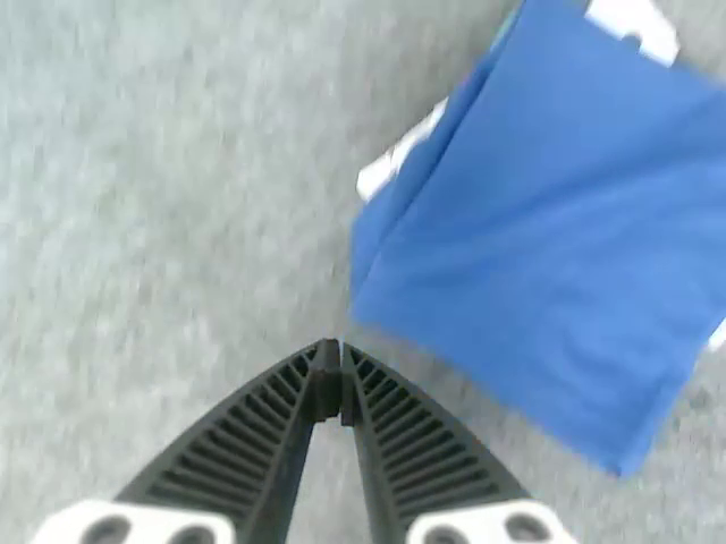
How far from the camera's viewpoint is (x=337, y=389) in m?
0.125

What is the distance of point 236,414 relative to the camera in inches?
4.09

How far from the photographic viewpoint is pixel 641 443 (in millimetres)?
209

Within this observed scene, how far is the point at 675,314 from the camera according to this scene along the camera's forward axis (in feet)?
0.733

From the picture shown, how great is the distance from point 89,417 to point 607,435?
278 millimetres

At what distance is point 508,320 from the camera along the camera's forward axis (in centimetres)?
23.5

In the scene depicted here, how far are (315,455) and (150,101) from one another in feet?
0.757

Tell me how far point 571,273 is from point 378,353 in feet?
0.366

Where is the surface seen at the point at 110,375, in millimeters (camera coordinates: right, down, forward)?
(-153, 60, 299)

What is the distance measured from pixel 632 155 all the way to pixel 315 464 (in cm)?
22.5

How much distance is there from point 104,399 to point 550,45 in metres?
0.301

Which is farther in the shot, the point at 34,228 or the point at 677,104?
the point at 34,228

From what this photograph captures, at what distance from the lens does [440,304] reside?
0.785ft

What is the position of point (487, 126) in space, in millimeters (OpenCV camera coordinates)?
(51, -66, 230)

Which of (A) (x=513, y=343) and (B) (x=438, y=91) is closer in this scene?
(A) (x=513, y=343)

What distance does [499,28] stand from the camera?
30.1cm

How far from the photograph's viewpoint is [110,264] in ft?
0.980

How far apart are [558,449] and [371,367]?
0.199 m

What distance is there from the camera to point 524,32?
8.72 inches

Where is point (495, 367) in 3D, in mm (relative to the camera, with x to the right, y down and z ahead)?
(56, 44, 234)
